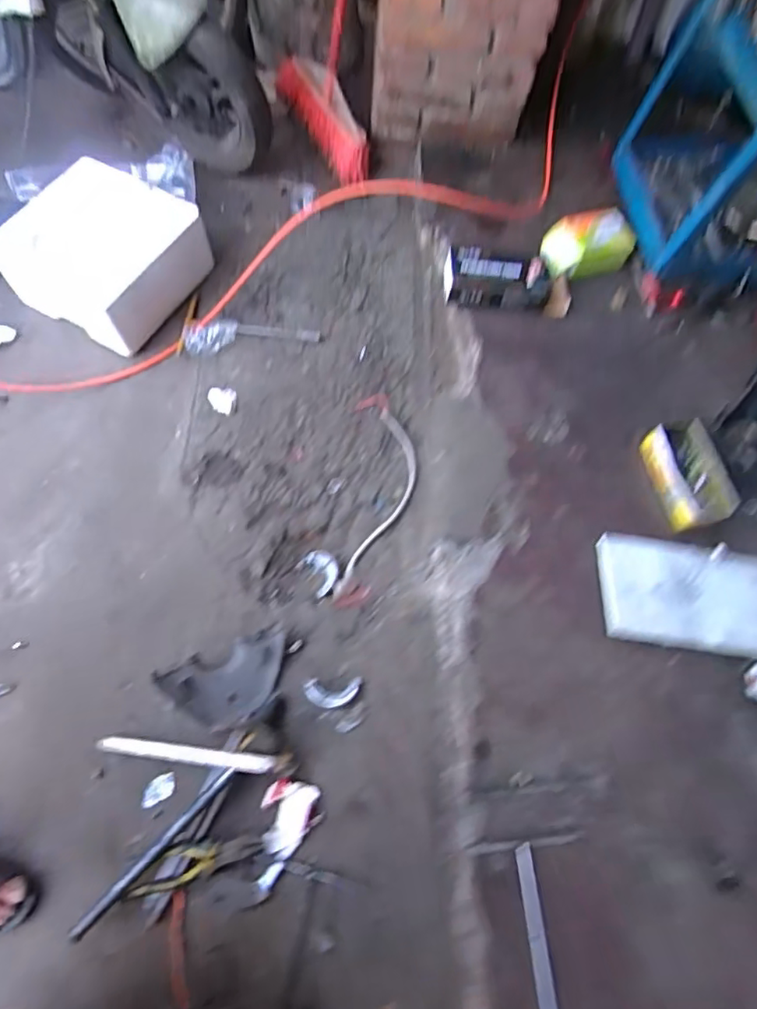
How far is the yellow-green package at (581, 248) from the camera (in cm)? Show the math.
Endpoints: (538, 255), (633, 234)
True size ≈ 21.3 cm
Size in the image = √((633 − 538)² + (255 − 234)²) = 97 px
Focal length ≈ 560 px
Distance from the camera = focal length × true size ÷ size in the image = 560 × 21.3 ÷ 97 = 123.0 cm
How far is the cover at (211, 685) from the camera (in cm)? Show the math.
Endpoints: (152, 684), (286, 637)
True size ≈ 22.4 cm
Size in the image = √((286 − 152)² + (684 − 637)²) = 142 px
Distance from the camera = focal length × true size ÷ size in the image = 560 × 22.4 ÷ 142 = 88.3 cm
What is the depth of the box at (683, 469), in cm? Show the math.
Endpoints: (662, 423), (708, 526)
True size ≈ 21.0 cm
Size in the image = √((708 − 662)² + (526 − 423)²) = 113 px
Distance from the camera = focal length × true size ÷ size in the image = 560 × 21.0 ÷ 113 = 104.1 cm
